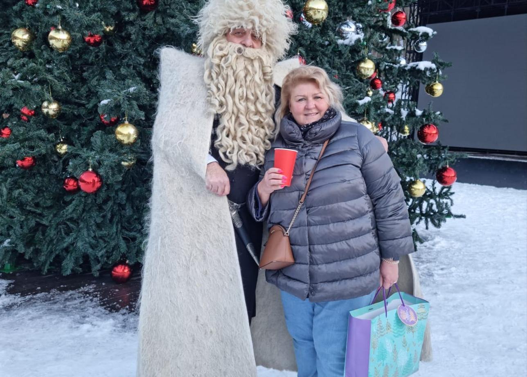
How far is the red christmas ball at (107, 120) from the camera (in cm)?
342.8
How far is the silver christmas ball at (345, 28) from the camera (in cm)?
362.5
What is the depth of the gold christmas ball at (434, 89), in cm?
395.8
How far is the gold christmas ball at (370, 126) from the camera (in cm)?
347.7
